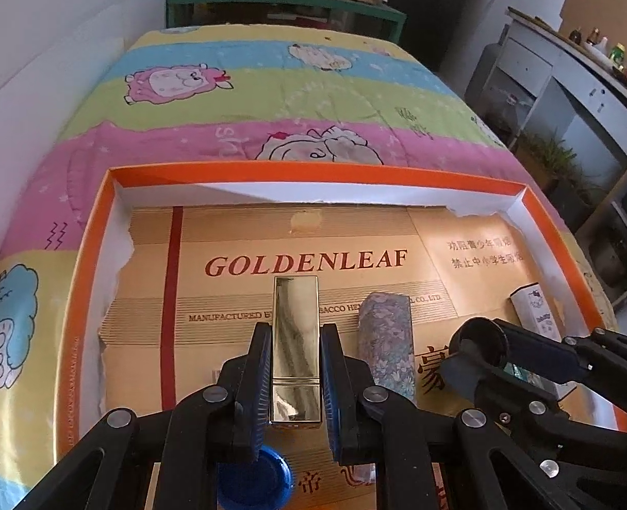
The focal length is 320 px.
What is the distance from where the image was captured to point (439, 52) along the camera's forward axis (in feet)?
6.087

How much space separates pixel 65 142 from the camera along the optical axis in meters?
0.199

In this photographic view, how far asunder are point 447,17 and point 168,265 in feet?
7.978

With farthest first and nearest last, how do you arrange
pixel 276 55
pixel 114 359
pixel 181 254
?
pixel 276 55 → pixel 181 254 → pixel 114 359

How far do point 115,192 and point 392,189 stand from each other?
166 mm

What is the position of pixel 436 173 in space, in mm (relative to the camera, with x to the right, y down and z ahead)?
(81, -53, 193)

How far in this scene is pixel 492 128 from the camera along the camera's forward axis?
1.342 metres

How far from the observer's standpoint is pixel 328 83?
0.321 metres

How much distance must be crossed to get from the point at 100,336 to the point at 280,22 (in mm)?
1815

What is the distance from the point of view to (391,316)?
0.132 m

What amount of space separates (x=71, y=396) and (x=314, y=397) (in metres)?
0.092

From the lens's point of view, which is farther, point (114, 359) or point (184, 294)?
point (184, 294)

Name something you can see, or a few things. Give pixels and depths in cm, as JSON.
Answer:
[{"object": "floral case", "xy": [387, 346], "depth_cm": 12.4}, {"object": "cardboard-lined orange tray", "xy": [315, 173], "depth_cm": 17.6}, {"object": "gold case", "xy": [295, 351], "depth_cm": 11.1}]

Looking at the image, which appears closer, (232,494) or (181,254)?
(232,494)

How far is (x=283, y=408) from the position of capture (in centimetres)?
9.9

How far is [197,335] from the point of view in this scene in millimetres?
132

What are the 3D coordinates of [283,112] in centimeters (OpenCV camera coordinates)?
(-2.6, -12.6, 26.3)

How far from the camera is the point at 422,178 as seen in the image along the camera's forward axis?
19.4cm
